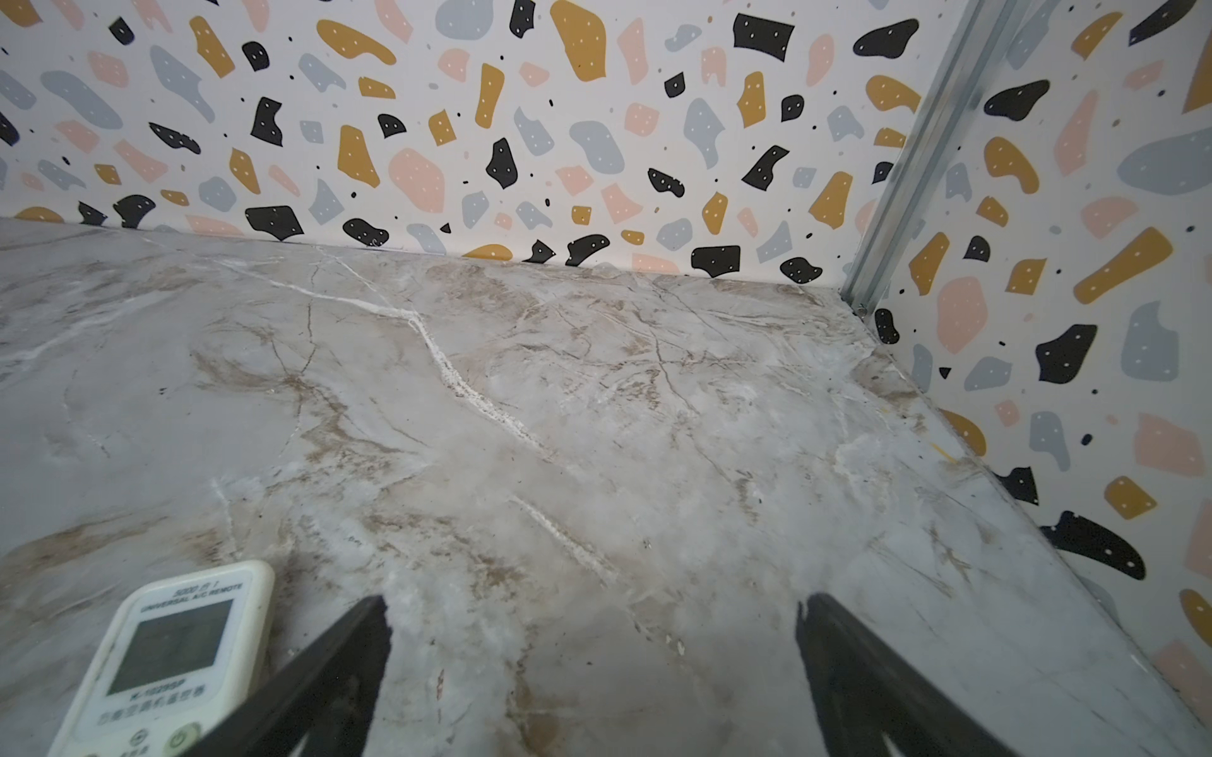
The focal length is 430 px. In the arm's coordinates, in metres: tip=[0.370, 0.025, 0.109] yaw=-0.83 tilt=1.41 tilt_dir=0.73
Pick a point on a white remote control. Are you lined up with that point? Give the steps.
White remote control: at (178, 658)
Going straight down, the gripper lands: below the image
Offset right in the image ≈ -0.146 m
Offset up in the image ≈ 0.022 m
Image right, in the arm's axes = (cos(yaw), sin(yaw)) = (cos(-0.83), sin(-0.83)) = (0.675, -0.738)
Image up, in the arm's axes = (-sin(yaw), cos(yaw)) = (0.738, 0.675)
Move = offset right × image right + offset up × image up = -0.146 × (0.675, -0.738) + 0.022 × (0.738, 0.675) = (-0.082, 0.123) m
Goal = tip + move = (0.370, 0.025) + (-0.082, 0.123) = (0.288, 0.148) m
Length of the move = √((-0.082)² + 0.123²) = 0.148 m
Lined up (within 0.02 m)? 0.148 ≥ 0.02, so no
